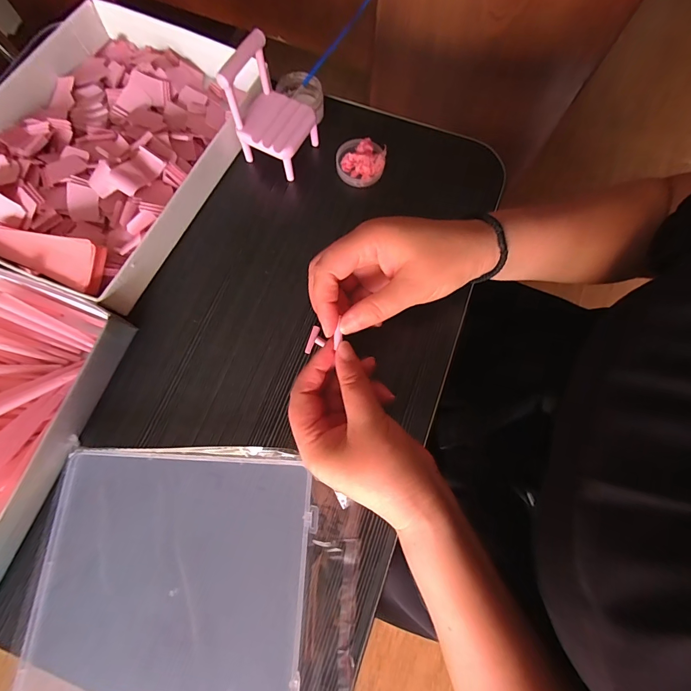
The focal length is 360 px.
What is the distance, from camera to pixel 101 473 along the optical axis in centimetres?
29.2

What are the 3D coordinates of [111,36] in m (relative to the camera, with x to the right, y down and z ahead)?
(-0.281, -0.372, 0.431)

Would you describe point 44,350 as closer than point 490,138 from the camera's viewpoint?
Yes

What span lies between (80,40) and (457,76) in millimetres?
542

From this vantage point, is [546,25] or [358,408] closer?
[358,408]

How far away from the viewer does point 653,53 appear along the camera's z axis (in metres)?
1.232

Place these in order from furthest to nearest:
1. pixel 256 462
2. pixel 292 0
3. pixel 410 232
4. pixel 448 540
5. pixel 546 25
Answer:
pixel 292 0 → pixel 546 25 → pixel 256 462 → pixel 410 232 → pixel 448 540

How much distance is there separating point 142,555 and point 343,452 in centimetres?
18.8

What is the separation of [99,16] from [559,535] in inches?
26.45

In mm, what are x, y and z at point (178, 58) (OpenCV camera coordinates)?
(-192, -330, 413)

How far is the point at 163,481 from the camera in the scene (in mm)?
292

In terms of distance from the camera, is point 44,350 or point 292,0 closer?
point 44,350

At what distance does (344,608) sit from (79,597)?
20.0 centimetres

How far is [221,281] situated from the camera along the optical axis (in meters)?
0.356

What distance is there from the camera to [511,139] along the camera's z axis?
0.703 m

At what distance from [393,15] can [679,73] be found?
1360 mm

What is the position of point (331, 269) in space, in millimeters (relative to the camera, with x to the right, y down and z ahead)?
(-10, -53, 249)

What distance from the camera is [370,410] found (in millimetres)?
243

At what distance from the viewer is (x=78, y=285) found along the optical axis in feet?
1.021

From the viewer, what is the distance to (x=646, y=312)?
0.650 ft

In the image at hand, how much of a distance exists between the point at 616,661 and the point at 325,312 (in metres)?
0.233

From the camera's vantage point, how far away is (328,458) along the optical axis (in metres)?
0.239

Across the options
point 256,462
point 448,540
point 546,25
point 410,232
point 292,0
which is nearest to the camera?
point 448,540
